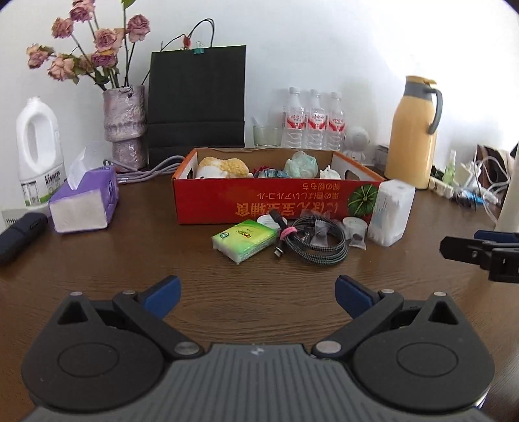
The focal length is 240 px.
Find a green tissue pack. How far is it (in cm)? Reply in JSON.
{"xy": [247, 238], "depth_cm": 28.6}
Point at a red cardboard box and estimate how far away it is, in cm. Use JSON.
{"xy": [202, 201], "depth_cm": 33.2}
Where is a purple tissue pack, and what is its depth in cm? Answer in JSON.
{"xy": [83, 208], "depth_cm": 29.6}
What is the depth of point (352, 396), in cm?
3.9
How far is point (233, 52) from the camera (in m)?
0.489
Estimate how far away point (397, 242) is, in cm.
32.1
